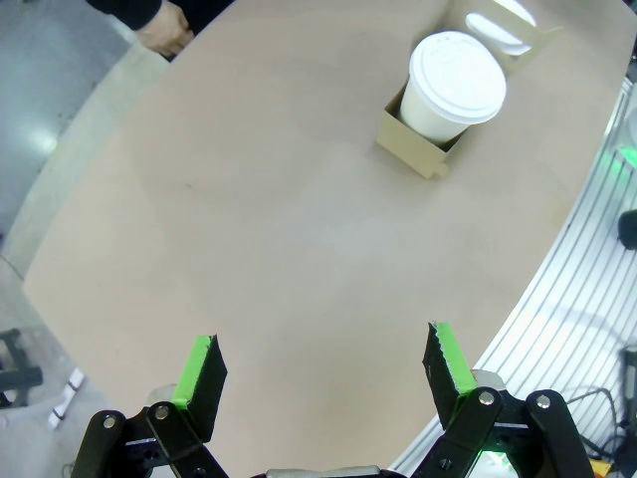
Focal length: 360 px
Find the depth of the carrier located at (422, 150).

I'd estimate 383 millimeters.

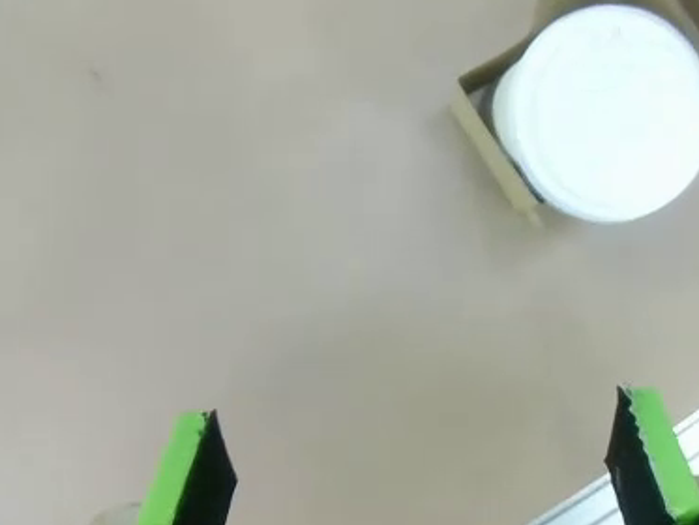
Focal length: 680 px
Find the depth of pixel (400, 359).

I'd estimate 448 millimeters.

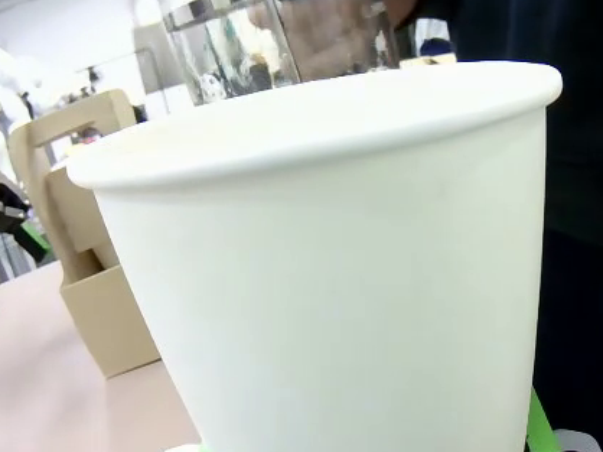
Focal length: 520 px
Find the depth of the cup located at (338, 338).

I'd estimate 66 millimeters.

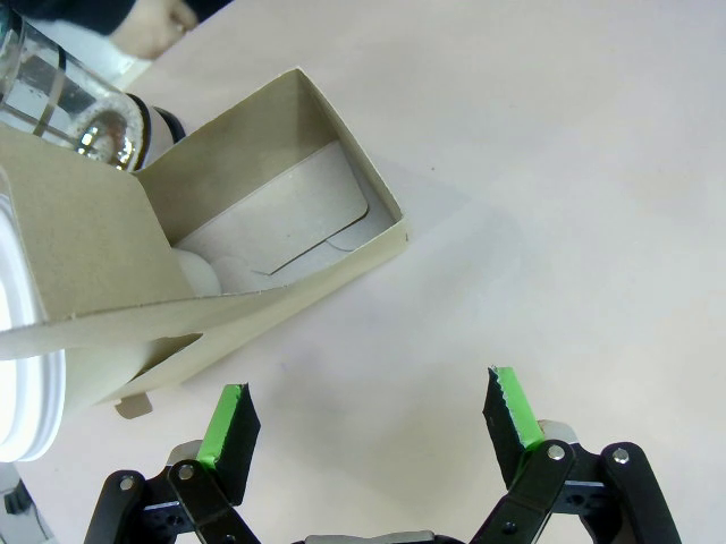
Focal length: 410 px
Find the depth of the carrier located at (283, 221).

I'd estimate 251 millimeters.

